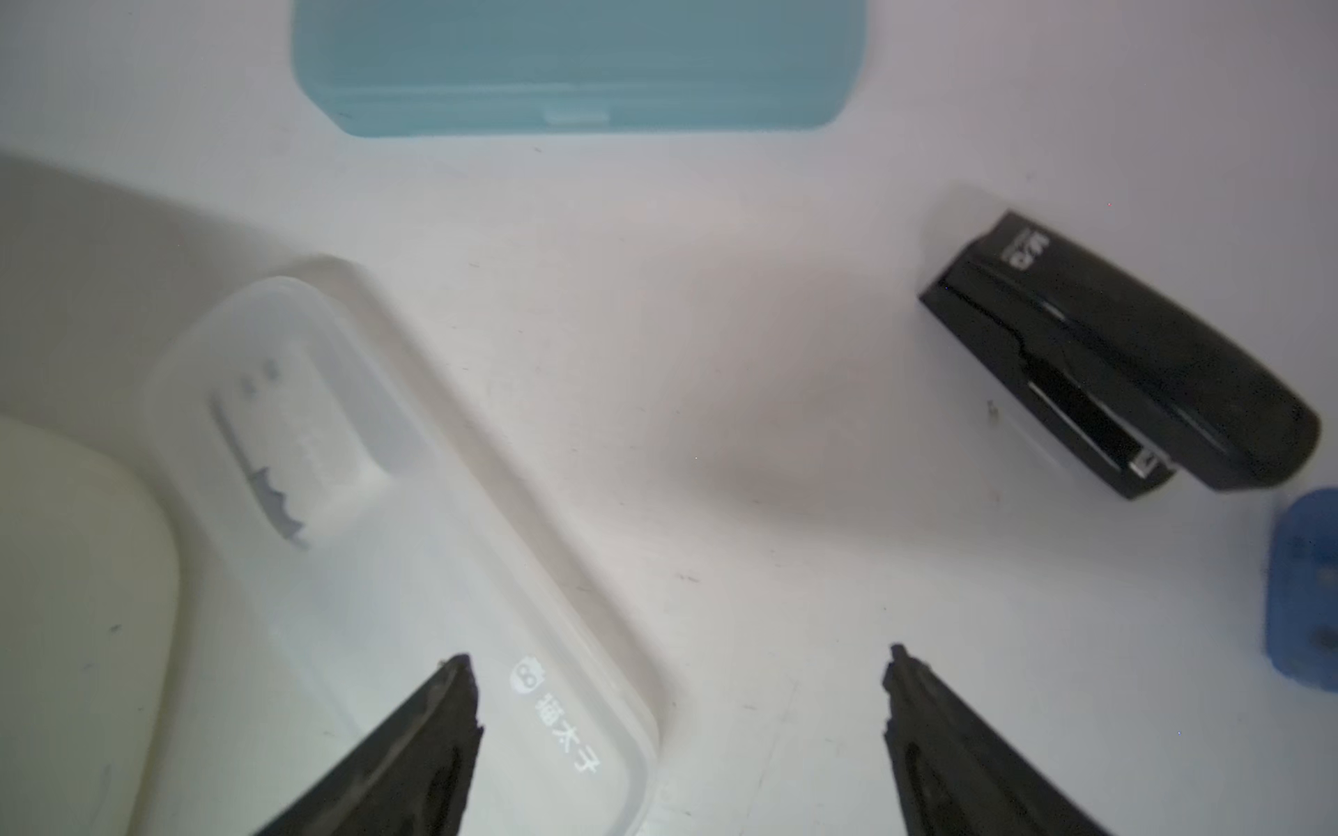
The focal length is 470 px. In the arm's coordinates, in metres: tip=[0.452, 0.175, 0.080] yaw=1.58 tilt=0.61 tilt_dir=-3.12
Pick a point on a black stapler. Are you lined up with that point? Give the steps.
Black stapler: at (1145, 390)
Going straight down, the gripper lands at: (675, 602)
Error right in the picture ≈ 0.143 m
Error up in the picture ≈ 0.065 m
Picture right, in the arm's axes = (cos(yaw), sin(yaw)) = (cos(1.58), sin(1.58)) = (-0.009, 1.000)
Picture up, in the arm's axes = (-sin(yaw), cos(yaw)) = (-1.000, -0.009)
Move = error right × picture right + error up × picture up = 0.143 × (-0.009, 1.000) + 0.065 × (-1.000, -0.009) = (-0.066, 0.142) m
Goal = tip + move = (0.452, 0.175) + (-0.066, 0.142) = (0.386, 0.317) m
Distance to move = √((-0.066)² + 0.142²) = 0.157 m
Lined up (within 0.02 m)? 0.157 ≥ 0.02, so no
